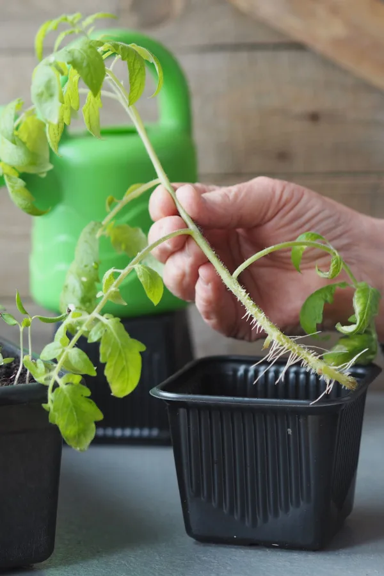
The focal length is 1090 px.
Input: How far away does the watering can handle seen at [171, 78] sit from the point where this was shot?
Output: Close to 822 millimeters.
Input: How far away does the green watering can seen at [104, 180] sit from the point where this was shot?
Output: Close to 782 millimeters.
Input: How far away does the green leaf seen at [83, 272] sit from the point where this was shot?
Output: Close to 670 millimeters.
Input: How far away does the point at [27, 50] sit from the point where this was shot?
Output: Close to 943 millimeters.
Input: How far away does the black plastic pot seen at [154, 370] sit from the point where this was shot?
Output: Close to 811 millimeters.
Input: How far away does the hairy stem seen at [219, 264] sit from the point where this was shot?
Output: Close to 629 millimeters.
